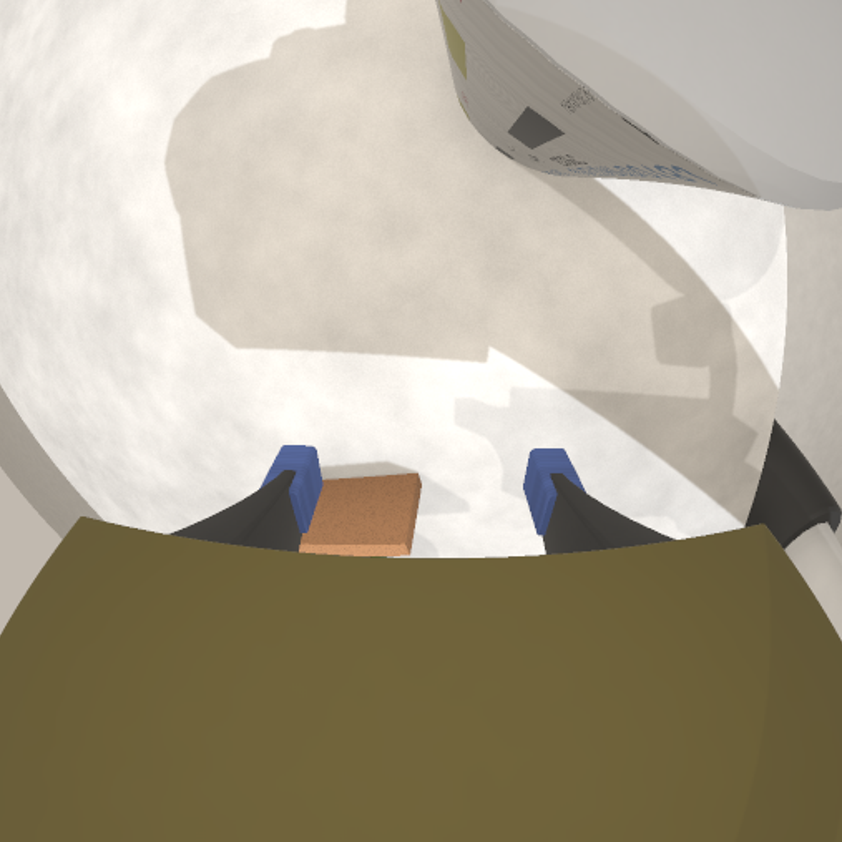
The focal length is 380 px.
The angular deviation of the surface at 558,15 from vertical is 45 deg.
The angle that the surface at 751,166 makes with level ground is 45 deg.
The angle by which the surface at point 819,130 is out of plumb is 90 deg.
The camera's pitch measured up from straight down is 37 deg.
